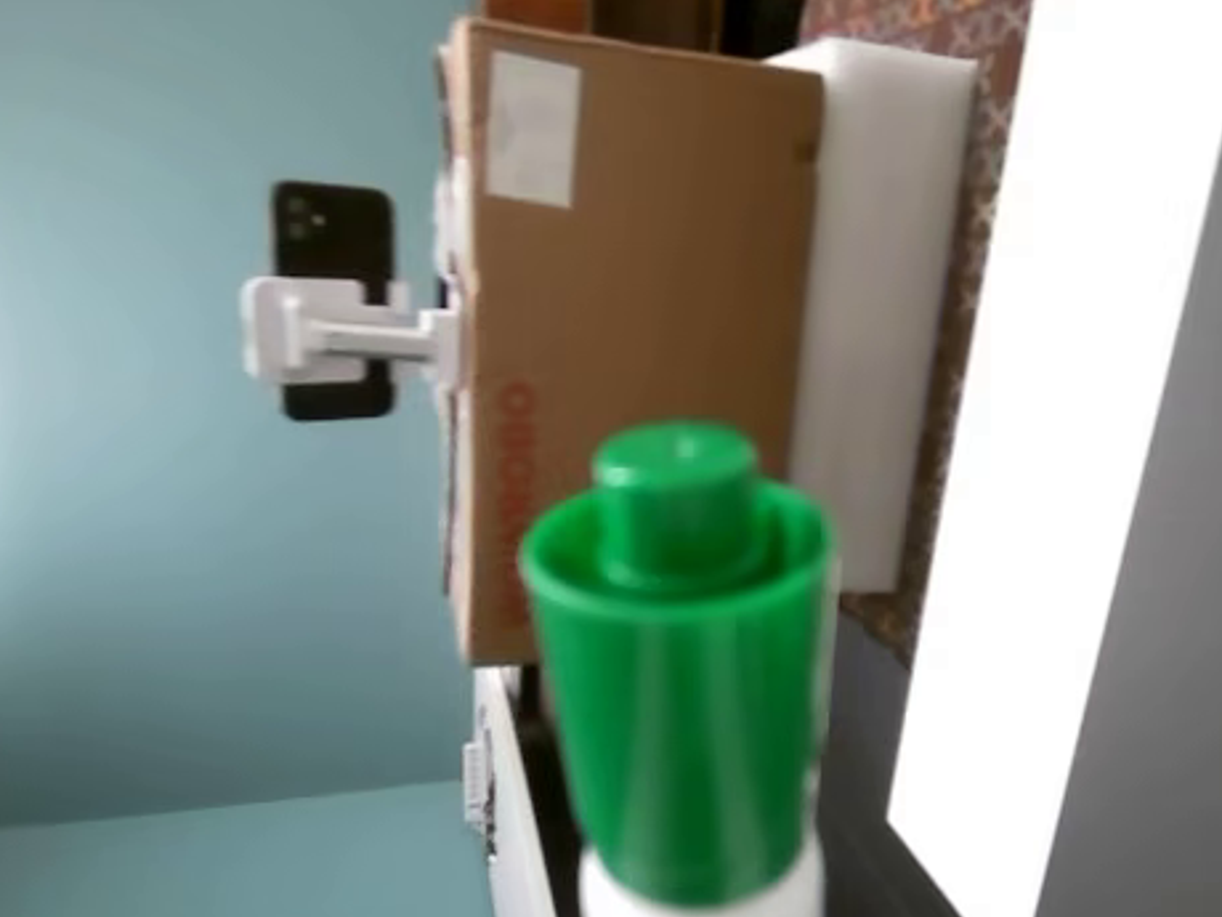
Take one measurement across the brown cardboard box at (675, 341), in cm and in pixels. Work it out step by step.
Physical span ~ 23.9 cm
Opposite edges: (466, 341), (798, 341)
Span in the image = 798 - 466 = 332 px
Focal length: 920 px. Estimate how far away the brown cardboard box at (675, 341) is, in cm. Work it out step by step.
Depth = focal length * physical span / span in the image = 920 * 23.9 / 332 = 66.2 cm
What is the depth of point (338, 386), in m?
0.65
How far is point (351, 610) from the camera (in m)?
3.02
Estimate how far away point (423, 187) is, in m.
2.59
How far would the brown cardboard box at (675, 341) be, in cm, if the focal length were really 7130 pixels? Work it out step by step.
Depth = focal length * physical span / span in the image = 7130 * 23.9 / 332 = 513.3 cm
